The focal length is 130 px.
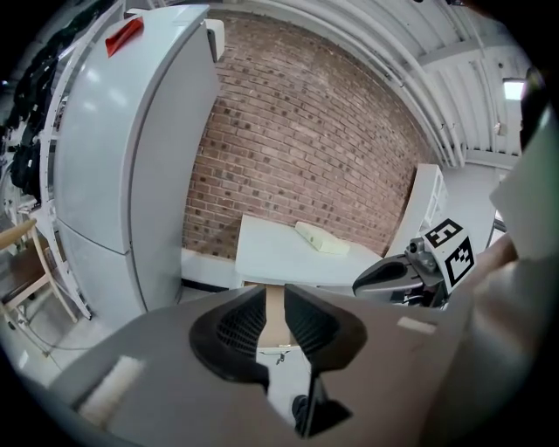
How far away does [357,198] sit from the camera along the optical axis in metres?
1.097

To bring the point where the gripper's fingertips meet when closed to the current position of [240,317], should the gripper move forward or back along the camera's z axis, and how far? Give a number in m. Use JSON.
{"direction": "back", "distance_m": 0.036}

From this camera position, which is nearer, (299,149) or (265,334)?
(265,334)

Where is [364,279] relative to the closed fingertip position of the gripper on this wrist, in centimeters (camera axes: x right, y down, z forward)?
(13.6, 4.3, 7.3)

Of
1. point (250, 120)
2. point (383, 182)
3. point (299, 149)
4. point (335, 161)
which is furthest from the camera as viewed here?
point (383, 182)

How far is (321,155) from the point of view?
91.4 centimetres

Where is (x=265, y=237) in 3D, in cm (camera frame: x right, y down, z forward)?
(-5.3, 8.4, 65.7)

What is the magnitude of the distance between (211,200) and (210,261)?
48.3cm

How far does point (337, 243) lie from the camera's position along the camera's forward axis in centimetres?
73.8

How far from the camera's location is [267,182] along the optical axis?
900 mm

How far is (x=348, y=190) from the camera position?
1050 millimetres

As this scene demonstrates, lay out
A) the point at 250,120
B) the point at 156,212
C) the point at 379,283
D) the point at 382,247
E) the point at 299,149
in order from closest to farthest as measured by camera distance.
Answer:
1. the point at 379,283
2. the point at 156,212
3. the point at 250,120
4. the point at 299,149
5. the point at 382,247

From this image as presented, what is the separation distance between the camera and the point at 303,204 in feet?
3.299

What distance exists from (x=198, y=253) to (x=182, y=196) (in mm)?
481

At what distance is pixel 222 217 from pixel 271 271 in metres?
0.652

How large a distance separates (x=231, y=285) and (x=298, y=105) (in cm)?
151.0

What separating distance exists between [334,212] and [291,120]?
2.653 feet

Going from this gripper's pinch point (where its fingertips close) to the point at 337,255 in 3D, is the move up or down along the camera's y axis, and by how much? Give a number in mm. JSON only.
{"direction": "down", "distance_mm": 151}

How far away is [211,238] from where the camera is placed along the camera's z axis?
36.94 inches

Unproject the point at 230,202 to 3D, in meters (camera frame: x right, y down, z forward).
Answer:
(-0.324, -0.127, 0.889)

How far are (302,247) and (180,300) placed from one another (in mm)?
1029

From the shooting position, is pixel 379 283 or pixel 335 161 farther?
pixel 335 161

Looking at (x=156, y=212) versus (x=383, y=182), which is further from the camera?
(x=383, y=182)

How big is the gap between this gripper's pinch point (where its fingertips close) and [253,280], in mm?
383

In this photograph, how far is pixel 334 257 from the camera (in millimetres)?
689

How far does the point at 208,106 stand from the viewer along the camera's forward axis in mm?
555

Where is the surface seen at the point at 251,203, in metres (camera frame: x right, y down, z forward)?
(-0.174, -0.123, 0.923)
